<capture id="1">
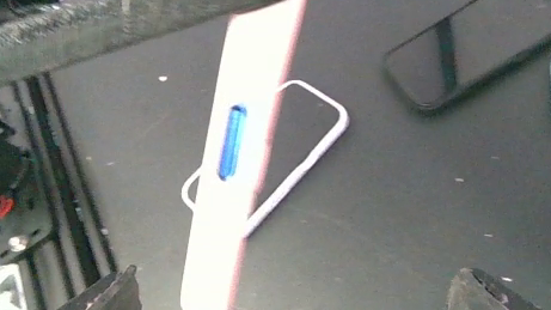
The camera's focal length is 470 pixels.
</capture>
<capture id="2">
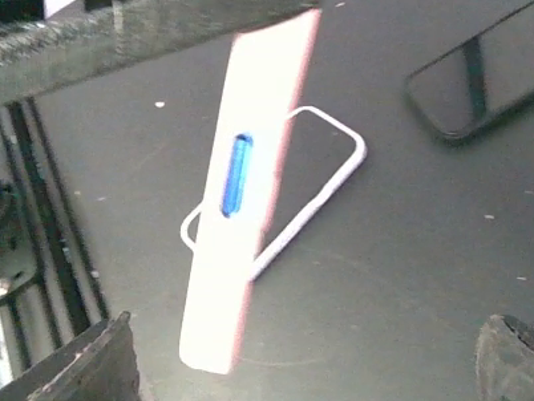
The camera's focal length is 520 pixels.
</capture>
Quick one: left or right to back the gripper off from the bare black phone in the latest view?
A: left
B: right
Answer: A
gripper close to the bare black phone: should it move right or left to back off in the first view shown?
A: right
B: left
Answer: B
